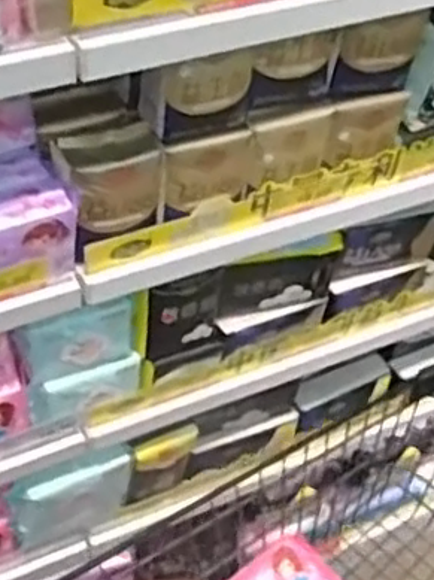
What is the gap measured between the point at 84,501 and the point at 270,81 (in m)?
0.61

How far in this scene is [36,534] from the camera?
3.800 ft

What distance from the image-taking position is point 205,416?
116.3cm

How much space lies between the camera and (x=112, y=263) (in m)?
0.85

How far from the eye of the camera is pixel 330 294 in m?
1.08

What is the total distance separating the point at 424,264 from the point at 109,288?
1.553ft

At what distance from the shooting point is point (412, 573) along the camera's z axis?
120.4cm

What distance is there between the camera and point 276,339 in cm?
109.5

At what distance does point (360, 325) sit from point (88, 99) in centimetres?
51.0

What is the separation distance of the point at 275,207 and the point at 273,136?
0.09 meters

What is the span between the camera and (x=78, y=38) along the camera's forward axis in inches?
25.52

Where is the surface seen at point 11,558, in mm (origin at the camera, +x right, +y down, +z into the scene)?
(-281, 366, 1166)

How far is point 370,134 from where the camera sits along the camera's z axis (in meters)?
0.91

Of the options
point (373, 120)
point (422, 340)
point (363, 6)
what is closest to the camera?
point (363, 6)

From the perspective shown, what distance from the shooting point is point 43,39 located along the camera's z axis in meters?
0.64

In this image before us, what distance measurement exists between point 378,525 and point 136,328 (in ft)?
1.84

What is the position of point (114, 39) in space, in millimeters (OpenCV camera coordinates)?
(-80, -194, 665)

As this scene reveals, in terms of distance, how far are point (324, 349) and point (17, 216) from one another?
55.5 centimetres

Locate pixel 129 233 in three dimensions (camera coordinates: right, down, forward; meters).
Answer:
(-0.086, -0.055, 0.840)

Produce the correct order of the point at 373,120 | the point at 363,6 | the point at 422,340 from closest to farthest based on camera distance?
the point at 363,6 < the point at 373,120 < the point at 422,340

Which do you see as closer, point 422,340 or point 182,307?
point 182,307
